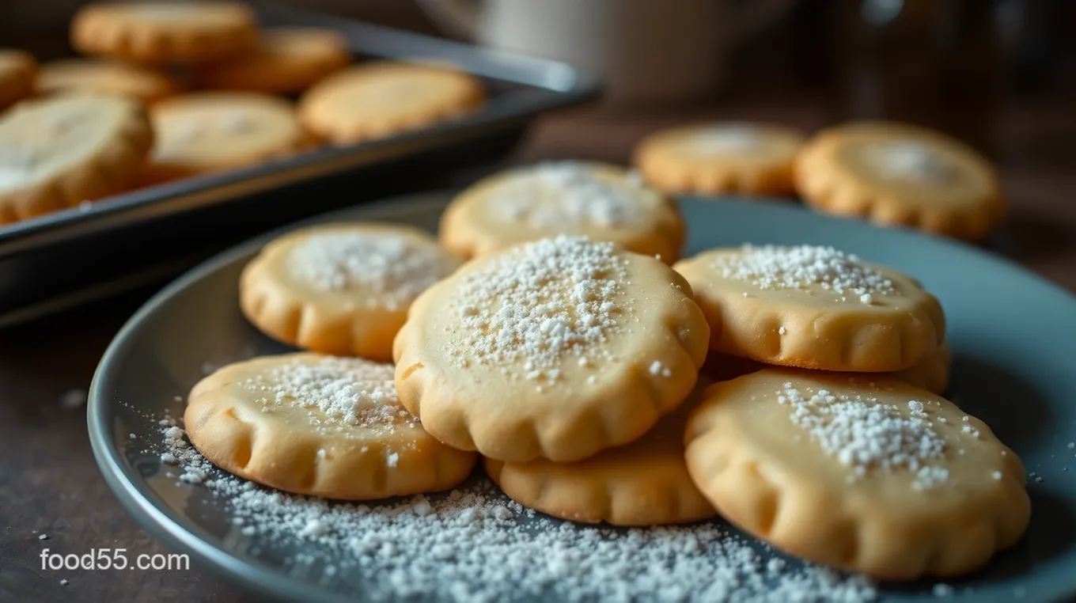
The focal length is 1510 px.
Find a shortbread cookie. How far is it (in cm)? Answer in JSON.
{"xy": [855, 472], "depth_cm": 26.8}
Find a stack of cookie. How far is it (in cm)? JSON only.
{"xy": [611, 376], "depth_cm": 28.2}
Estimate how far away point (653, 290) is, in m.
0.303
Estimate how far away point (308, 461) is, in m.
0.286
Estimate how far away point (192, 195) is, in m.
0.370
